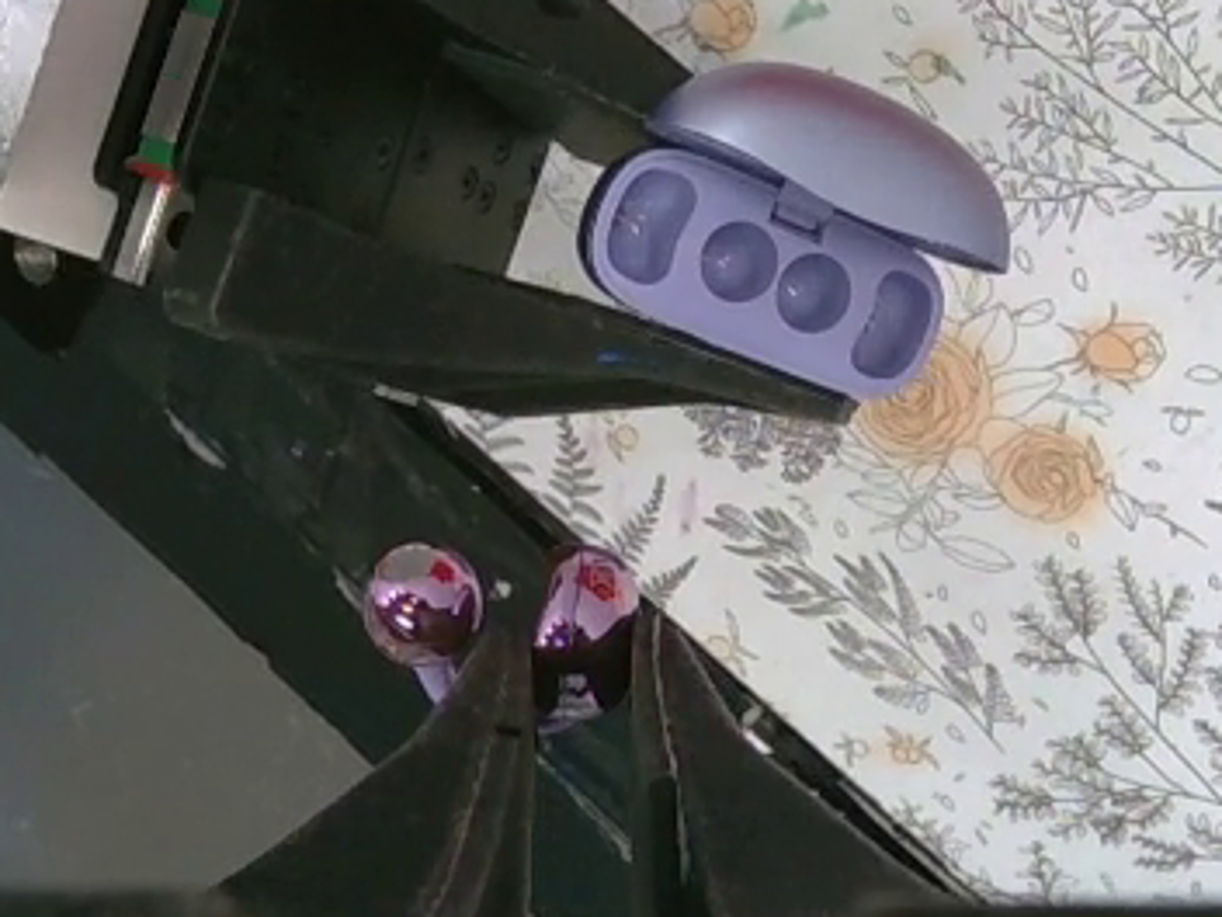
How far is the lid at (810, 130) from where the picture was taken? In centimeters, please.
about 20.2 centimeters
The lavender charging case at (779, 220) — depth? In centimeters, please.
about 22.6 centimeters
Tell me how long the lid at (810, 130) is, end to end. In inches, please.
about 2.1 inches
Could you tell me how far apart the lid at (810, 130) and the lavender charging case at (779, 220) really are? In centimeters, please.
about 2.6 centimeters
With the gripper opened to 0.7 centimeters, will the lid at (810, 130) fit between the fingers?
nope
